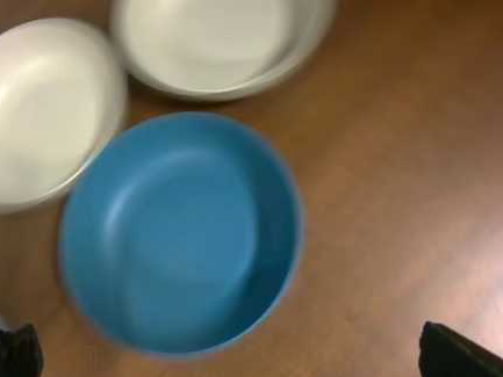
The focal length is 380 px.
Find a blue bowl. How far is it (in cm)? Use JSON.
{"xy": [181, 237], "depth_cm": 34.9}
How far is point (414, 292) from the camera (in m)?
0.303
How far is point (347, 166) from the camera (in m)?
0.339
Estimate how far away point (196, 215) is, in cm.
35.2
